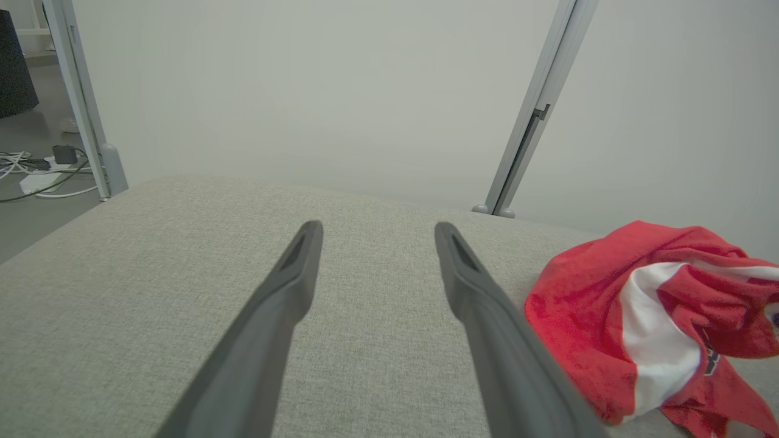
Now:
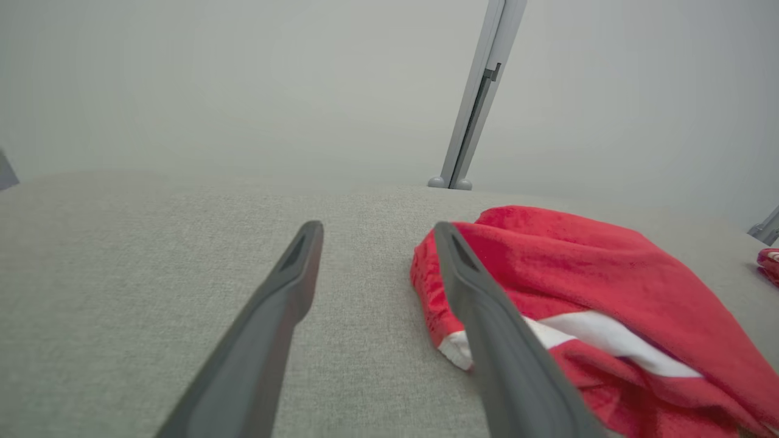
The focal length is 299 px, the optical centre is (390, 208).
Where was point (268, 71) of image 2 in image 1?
[341, 103]
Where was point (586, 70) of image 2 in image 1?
[635, 114]
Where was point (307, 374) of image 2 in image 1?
[380, 342]
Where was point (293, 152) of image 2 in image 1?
[353, 172]
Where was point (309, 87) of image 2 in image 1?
[374, 118]
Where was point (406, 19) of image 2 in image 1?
[464, 64]
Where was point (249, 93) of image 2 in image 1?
[323, 120]
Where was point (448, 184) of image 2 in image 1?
[491, 211]
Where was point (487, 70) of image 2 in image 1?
[536, 110]
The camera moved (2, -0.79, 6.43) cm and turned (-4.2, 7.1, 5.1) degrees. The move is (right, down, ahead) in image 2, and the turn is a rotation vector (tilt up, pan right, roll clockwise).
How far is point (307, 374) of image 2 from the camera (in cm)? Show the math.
Match in image 1: (380, 342)
Lens distortion: small
With the camera's turn undone = (380, 342) rotated by (4.2, -7.1, -5.1) degrees = (354, 320)
Parallax in y = 320 - 374 = -54 px
Pixels from centre = 320 - 208 = 112 px
Depth = (focal length · move down - pixels from centre · move ahead) / parallax = (299 · (-0.79) - 112 · 6.43) / (-54) = (-236.21 - 720.16) / (-54) = -956.37 / (-54) = 17.7 cm
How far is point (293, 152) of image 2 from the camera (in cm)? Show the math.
Match in image 1: (353, 172)
Lens distortion: small
With the camera's turn undone = (353, 172) rotated by (4.2, -7.1, -5.1) degrees = (310, 154)
Parallax in x = 310 - 293 = 17 px
Pixels from centre = 310 - 390 = -80 px
Depth = (focal length · move right - pixels from centre · move ahead) / parallax = (299 · 2 - (-80) · 6.43) / 17 = (598 - (-514.4)) / 17 = 1112.4 / 17 = 65.4 cm
